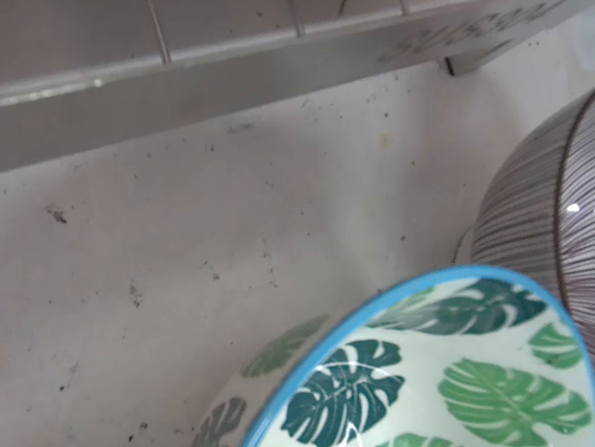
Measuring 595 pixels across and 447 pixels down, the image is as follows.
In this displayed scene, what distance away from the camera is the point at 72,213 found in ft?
0.418

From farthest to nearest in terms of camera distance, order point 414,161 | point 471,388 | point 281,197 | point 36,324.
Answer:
point 414,161
point 281,197
point 471,388
point 36,324

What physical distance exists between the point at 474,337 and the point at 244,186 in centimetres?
7.8

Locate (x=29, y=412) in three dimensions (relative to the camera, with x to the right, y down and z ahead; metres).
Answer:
(-0.071, 0.046, 0.110)

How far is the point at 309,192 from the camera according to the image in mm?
176

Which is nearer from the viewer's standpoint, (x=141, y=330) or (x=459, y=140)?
(x=141, y=330)

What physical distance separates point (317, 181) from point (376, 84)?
0.049m

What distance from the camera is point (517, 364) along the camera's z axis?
0.135m

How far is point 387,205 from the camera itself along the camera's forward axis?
196mm

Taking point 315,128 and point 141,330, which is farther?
point 315,128

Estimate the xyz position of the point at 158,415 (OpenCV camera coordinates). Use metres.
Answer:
(-0.040, 0.052, 0.130)

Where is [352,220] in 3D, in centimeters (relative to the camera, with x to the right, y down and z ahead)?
(1.8, 0.0, 18.5)

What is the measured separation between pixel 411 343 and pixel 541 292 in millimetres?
35

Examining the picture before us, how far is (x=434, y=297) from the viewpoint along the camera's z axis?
0.110 meters

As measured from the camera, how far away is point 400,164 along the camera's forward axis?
20.4 centimetres

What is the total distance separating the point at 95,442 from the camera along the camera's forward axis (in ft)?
0.388

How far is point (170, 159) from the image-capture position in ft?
0.486

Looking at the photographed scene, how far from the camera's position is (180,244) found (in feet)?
0.474

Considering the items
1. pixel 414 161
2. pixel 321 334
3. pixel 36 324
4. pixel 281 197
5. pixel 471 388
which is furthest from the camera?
pixel 414 161

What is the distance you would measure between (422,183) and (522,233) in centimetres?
6.1

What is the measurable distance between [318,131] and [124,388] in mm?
108

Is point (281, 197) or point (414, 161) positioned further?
point (414, 161)

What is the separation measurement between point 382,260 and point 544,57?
0.460 ft
